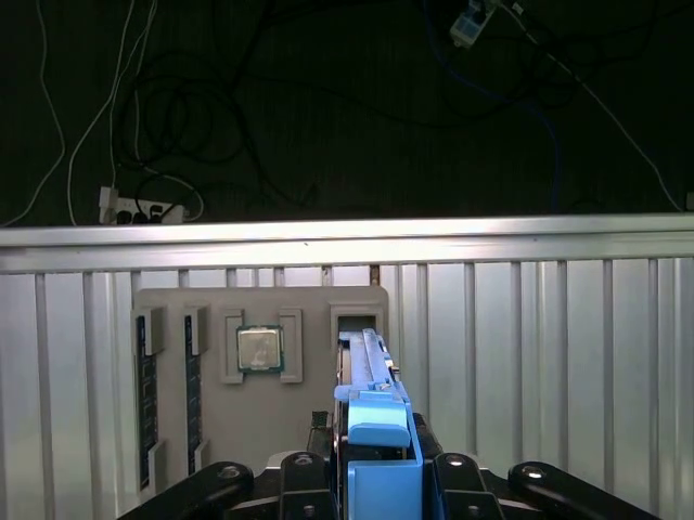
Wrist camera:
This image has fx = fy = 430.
> Is the processor chip's width under 5.3 centimeters?
Yes.
> How far apart are the processor chip near (261,349) and the grey holder near (305,309) in real space, point to point?
4.7 centimeters.
